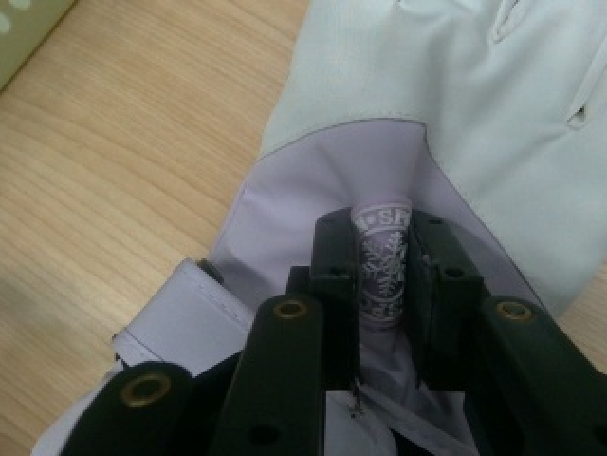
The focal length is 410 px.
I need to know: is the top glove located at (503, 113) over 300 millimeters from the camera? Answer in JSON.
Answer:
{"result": false}
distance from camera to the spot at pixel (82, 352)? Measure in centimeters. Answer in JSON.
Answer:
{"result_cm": 17.7}
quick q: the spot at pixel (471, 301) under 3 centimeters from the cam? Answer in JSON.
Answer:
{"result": false}
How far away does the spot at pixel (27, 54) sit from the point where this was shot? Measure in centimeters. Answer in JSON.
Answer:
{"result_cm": 22.0}
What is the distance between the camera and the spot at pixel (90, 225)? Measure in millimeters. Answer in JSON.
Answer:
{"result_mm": 192}
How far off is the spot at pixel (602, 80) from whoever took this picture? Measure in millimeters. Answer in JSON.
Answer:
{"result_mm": 119}
